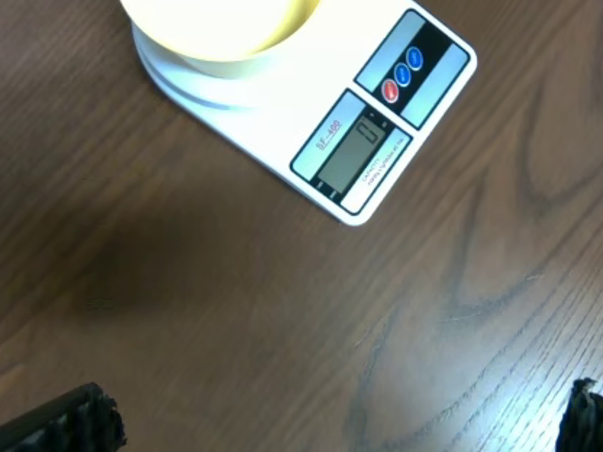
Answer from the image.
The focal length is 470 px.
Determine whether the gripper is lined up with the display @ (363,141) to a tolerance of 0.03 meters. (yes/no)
Yes.
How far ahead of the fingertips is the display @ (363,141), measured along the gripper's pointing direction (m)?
0.240 meters.
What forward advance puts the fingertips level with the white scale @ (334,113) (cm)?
24.6 centimeters.
